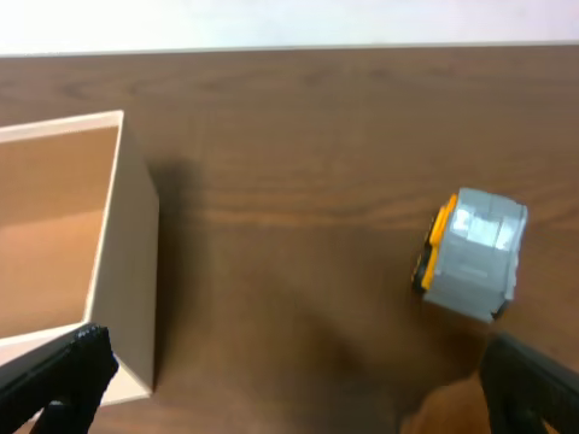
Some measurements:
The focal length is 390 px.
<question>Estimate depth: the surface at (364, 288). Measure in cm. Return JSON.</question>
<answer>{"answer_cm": 30.5}</answer>
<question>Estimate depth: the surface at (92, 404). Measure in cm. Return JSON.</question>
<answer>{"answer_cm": 8.9}</answer>
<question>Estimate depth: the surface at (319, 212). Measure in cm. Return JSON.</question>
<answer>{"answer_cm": 35.8}</answer>
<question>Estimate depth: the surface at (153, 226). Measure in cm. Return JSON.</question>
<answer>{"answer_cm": 33.9}</answer>
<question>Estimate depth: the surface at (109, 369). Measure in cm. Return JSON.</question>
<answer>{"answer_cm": 9.7}</answer>
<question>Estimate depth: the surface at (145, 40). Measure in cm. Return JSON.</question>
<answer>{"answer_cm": 57.1}</answer>
